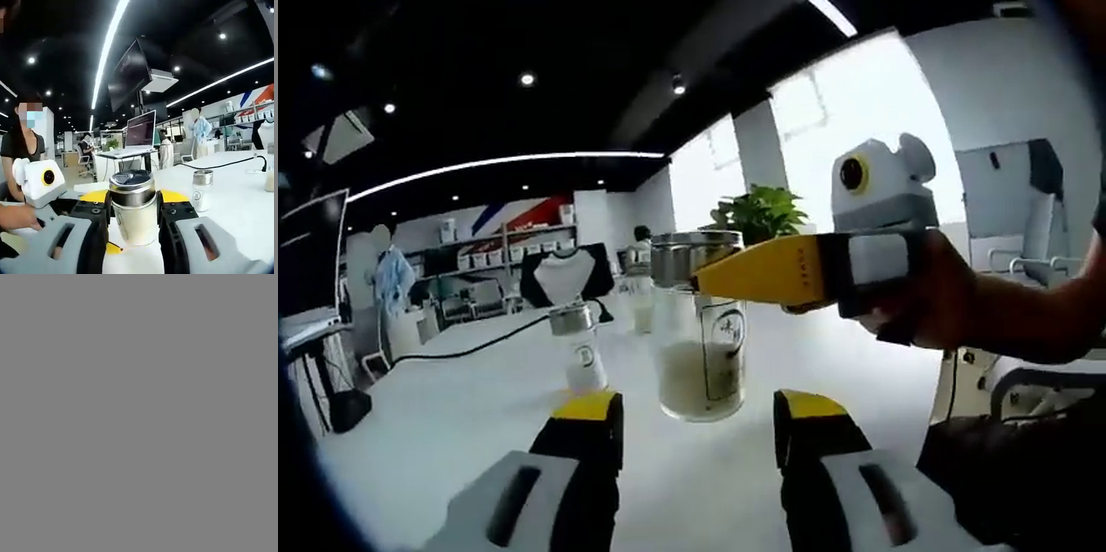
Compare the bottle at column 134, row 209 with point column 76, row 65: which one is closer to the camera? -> bottle at column 134, row 209
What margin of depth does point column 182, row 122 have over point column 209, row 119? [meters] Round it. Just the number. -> 0.9
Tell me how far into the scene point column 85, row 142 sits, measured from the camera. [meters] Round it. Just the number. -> 3.7
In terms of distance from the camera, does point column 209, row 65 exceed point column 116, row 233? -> yes
